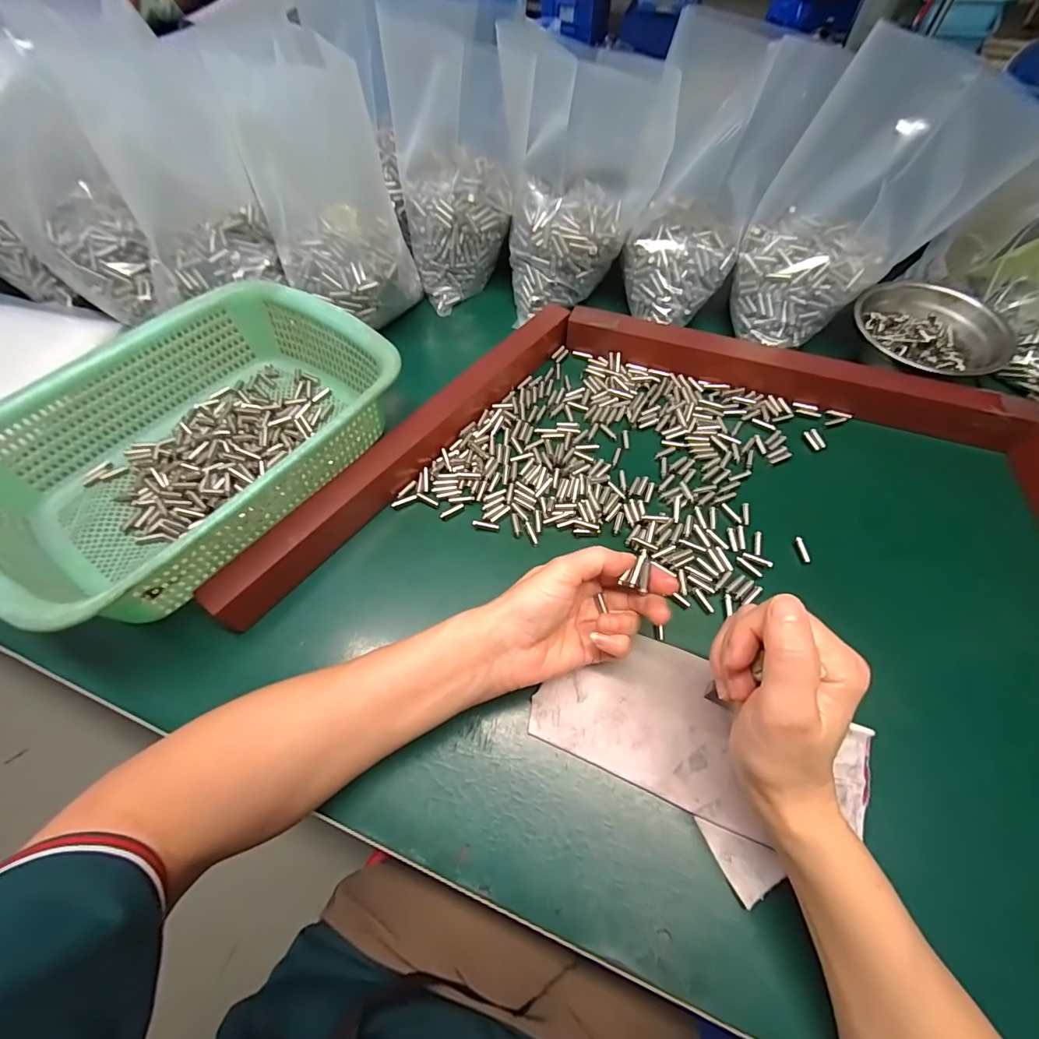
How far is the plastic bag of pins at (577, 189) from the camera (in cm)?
43.8
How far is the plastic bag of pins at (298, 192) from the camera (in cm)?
41.4
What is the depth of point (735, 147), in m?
0.35
